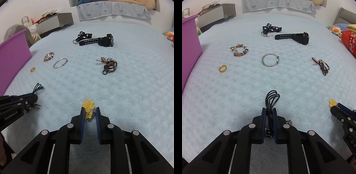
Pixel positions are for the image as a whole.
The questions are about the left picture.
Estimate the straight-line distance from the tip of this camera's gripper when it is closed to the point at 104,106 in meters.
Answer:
0.026

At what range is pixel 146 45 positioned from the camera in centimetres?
26.5

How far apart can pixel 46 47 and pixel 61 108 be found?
0.453 m

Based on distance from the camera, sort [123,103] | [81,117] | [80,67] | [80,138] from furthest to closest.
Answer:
[80,67], [123,103], [81,117], [80,138]

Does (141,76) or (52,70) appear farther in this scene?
(52,70)

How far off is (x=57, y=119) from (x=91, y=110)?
60 millimetres

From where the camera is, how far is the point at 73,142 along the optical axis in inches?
2.44

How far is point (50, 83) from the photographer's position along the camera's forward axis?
0.609 feet

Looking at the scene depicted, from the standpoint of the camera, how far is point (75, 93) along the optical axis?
15.2 centimetres

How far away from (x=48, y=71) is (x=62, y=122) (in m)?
0.167

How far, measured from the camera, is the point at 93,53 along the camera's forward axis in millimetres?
245

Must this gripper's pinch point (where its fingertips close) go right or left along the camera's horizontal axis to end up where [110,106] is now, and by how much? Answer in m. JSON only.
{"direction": "right", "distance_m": 0.031}

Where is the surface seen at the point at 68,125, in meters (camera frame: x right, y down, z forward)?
(-0.019, 0.039, 0.075)

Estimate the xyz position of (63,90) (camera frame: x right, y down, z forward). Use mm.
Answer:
(-48, 6, 163)

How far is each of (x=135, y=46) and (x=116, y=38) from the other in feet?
0.379

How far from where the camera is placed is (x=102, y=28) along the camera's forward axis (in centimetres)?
52.1

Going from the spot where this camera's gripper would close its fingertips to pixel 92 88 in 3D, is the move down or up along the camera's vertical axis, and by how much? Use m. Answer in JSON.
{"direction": "up", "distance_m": 0.041}

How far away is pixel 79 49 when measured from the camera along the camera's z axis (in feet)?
0.939

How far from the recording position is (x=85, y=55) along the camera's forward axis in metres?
0.243

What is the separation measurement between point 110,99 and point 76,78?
0.088 meters

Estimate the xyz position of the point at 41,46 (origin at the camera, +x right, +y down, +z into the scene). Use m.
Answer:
(-0.335, -0.299, 0.487)

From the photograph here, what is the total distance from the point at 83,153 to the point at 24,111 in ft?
0.514

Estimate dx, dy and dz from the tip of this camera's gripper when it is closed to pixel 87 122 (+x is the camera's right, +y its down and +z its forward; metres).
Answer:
(-0.006, 0.008, -0.015)

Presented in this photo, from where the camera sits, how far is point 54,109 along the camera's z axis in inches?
5.35

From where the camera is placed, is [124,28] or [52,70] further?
[124,28]

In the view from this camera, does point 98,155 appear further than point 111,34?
No

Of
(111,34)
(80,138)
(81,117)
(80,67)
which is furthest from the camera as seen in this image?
(111,34)
